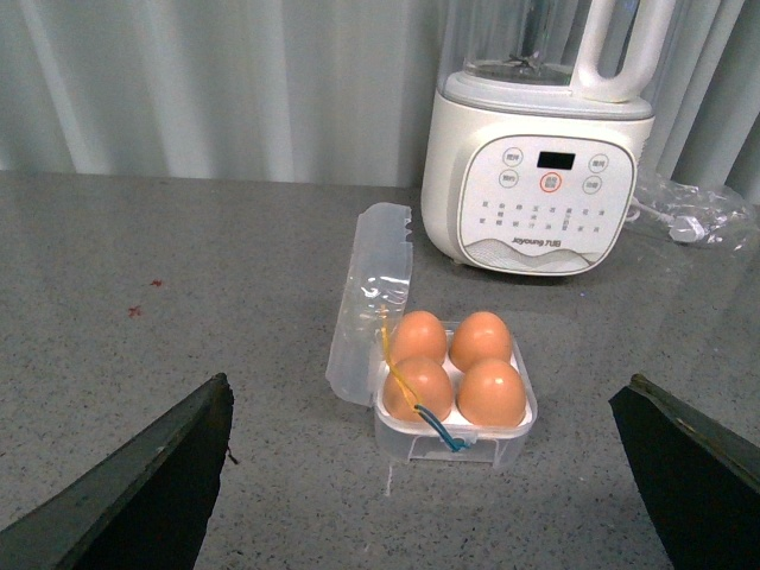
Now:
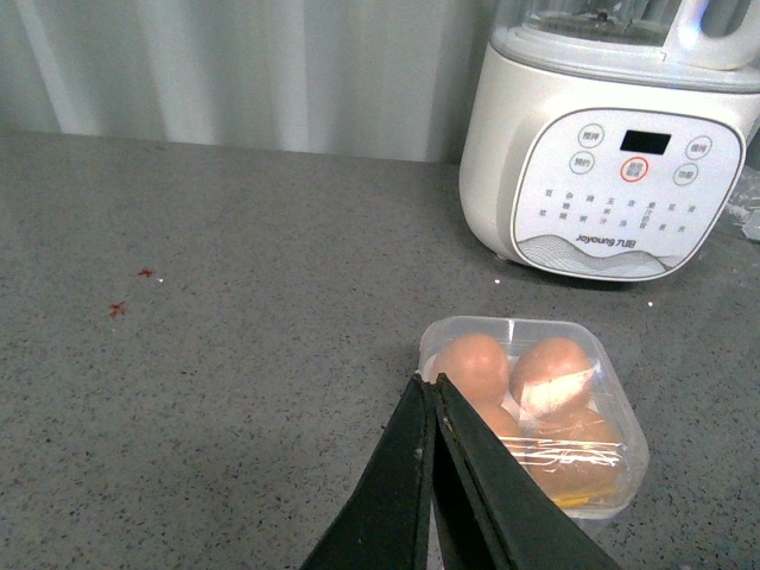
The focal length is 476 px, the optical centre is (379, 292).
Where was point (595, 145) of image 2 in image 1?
[517, 164]
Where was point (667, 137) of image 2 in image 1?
[573, 155]
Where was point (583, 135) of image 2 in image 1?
[507, 157]
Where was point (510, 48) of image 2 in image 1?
[449, 91]
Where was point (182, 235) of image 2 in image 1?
[185, 253]
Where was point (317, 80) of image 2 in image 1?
[299, 119]
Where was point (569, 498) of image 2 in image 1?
[483, 421]
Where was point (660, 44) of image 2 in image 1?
[567, 84]
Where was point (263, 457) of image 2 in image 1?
[254, 413]
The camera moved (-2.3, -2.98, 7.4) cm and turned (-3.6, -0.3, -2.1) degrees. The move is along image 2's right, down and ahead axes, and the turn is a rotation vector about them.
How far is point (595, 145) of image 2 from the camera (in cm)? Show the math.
Match in image 1: (517, 164)
Lens distortion: small
Corrected for the turn = (517, 164) rotated by (3.6, 0.3, 2.1) degrees = (528, 136)
Parallax in x = 528 - 595 = -67 px
Pixels from centre = 528 - 379 = 149 px
Depth = (focal length * move right - pixels from centre * move ahead) / parallax = (476 * (-2.3) - 149 * 7.4) / (-67) = (-1094.8 - 1102.6) / (-67) = -2197.4 / (-67) = 32.8 cm
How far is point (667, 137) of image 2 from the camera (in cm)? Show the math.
Match in image 1: (573, 155)
Lens distortion: small
Corrected for the turn = (573, 155) rotated by (3.6, 0.3, 2.1) degrees = (585, 129)
Parallax in x = 585 - 667 = -82 px
Pixels from centre = 585 - 379 = 206 px
Depth = (focal length * move right - pixels from centre * move ahead) / parallax = (476 * (-2.3) - 206 * 7.4) / (-82) = (-1094.8 - 1524.4) / (-82) = -2619.2 / (-82) = 31.9 cm
